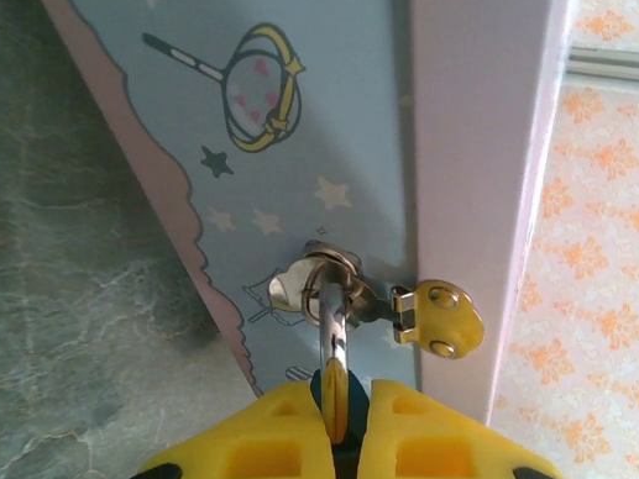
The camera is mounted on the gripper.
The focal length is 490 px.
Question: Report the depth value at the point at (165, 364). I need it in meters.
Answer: 0.151 m

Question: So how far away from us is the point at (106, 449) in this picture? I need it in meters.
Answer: 0.141 m

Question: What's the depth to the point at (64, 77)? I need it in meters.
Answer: 0.100 m

